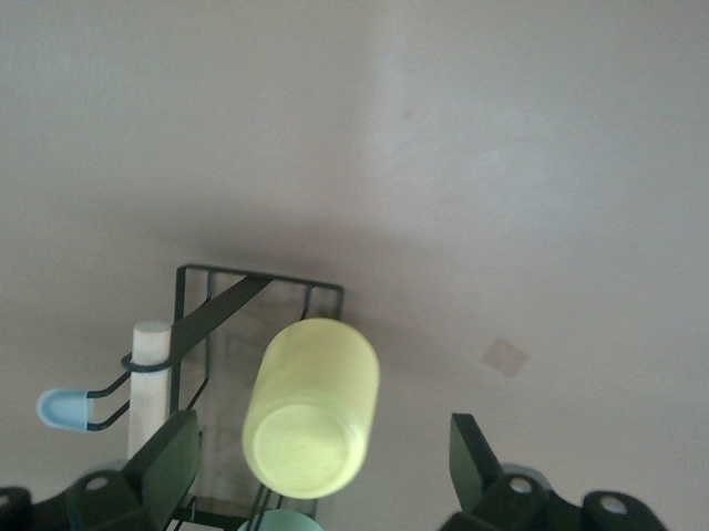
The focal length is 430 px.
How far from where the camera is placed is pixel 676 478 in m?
0.344

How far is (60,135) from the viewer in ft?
1.076

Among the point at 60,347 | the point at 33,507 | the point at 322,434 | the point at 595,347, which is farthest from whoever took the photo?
the point at 60,347

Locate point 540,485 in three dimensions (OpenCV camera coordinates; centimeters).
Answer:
(4.6, 5.4, 10.6)

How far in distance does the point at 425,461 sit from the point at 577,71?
32.0 centimetres

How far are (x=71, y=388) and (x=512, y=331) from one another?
37.2 centimetres

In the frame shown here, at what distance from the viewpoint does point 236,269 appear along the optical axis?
337mm

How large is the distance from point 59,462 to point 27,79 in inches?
12.74

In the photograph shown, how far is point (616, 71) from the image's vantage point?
29.5cm

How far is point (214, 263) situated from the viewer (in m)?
0.338

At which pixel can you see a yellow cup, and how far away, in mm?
[314,407], 185 mm

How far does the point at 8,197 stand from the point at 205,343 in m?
0.195

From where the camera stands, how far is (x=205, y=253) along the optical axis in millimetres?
337

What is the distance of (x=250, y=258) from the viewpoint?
0.335 meters

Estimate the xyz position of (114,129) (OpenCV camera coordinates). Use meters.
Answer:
(-0.185, -0.105, 0.324)

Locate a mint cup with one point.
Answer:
(277, 520)

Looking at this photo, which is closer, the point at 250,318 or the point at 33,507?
the point at 33,507

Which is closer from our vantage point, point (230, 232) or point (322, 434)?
point (322, 434)

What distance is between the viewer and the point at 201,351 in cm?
35.1
